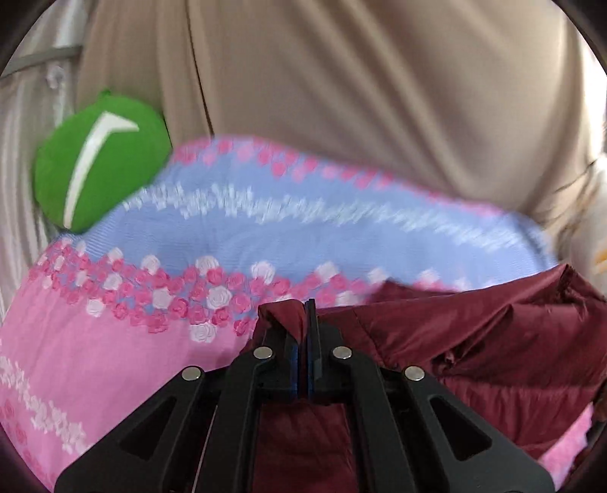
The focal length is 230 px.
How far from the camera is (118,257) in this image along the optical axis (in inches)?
12.08

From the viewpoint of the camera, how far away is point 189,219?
0.376 meters

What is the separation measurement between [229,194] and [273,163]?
120 mm

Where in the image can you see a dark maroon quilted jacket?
(474, 341)

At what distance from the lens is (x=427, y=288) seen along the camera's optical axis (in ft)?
1.223

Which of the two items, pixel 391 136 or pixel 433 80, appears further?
pixel 391 136

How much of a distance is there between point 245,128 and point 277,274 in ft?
1.071

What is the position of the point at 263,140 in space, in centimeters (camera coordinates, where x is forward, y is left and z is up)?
(46.5, 8.6, 23.6)

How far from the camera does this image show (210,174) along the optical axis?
408 millimetres

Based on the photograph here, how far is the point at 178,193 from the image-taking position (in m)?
0.386

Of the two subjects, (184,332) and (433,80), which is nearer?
(184,332)

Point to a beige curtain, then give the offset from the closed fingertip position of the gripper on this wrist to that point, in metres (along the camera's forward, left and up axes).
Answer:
(341,94), offset (0.245, -0.074, 0.331)

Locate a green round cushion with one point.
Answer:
[95,162]

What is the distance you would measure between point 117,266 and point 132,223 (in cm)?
9.0

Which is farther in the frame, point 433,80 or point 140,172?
point 140,172

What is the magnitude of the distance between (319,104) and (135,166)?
1.305ft

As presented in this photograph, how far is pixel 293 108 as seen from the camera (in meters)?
0.410

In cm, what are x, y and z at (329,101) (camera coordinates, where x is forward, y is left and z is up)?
(39.0, -5.0, 28.8)

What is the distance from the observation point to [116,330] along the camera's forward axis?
0.753ft

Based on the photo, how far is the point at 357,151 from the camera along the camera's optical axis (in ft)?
1.574
